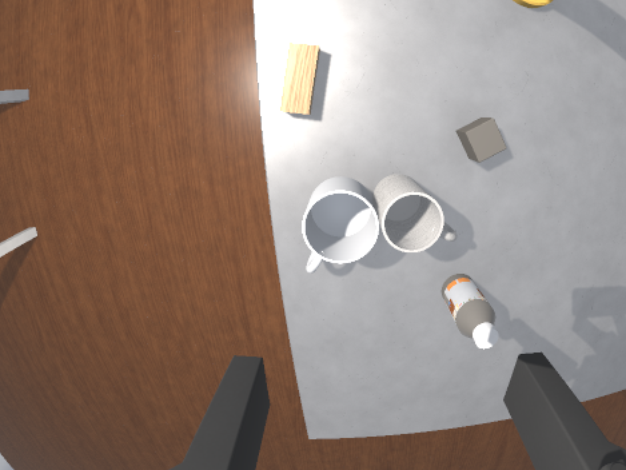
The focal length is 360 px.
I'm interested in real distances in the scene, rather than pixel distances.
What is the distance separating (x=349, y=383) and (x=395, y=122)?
1.375ft

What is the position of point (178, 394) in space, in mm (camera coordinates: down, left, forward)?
(900, 799, 1837)

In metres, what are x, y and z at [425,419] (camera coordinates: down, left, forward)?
(0.347, -0.205, 0.588)

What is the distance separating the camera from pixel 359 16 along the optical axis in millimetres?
386

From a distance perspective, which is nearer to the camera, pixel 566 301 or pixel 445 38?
pixel 445 38

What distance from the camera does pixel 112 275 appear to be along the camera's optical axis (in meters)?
1.607

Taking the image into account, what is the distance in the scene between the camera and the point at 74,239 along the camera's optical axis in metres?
1.562

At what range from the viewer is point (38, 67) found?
1.283m

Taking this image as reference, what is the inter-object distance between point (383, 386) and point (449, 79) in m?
0.487

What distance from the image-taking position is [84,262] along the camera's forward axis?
5.244 feet

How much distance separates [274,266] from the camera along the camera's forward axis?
1519 mm

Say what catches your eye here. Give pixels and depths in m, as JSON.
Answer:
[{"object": "bottle", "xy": [470, 310], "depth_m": 0.401}, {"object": "block", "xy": [299, 78], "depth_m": 0.394}, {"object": "cube", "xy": [481, 139], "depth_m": 0.384}, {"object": "mug", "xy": [339, 222], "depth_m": 0.472}]

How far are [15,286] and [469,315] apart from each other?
2.463 meters

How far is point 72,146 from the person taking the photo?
4.609 feet

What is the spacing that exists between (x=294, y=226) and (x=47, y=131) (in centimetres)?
165.2

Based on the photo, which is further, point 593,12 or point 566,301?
point 566,301

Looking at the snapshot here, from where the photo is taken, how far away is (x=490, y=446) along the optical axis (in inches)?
72.62
